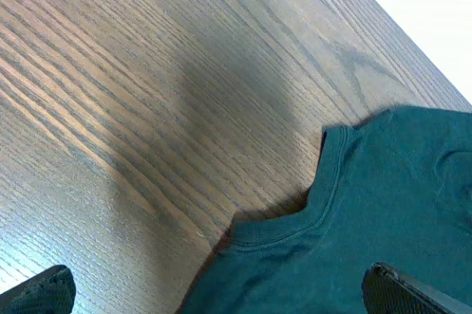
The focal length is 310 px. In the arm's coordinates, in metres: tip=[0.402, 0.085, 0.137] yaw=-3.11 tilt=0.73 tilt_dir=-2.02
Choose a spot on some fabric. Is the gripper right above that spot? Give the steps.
Fabric: at (405, 178)
Spot straight below the gripper: (143, 247)
Gap right in the picture: about 0.279 m
Gap up in the picture: about 0.067 m
Picture right, in the arm's axes = (cos(yaw), sin(yaw)) = (cos(-3.11), sin(-3.11)) = (-1.000, -0.032)
Picture up, in the arm's axes = (-sin(yaw), cos(yaw)) = (0.032, -1.000)
Move = gap right * picture right + gap up * picture up = 0.279 * (-1.000, -0.032) + 0.067 * (0.032, -1.000) = (-0.277, -0.076) m
Target = tip + move = (0.402, 0.085) + (-0.277, -0.076) = (0.125, 0.009) m
Length of the move = sqrt((-0.277)^2 + (-0.076)^2) = 0.287 m
Lined up (within 0.02 m)? 0.287 >= 0.02, so no
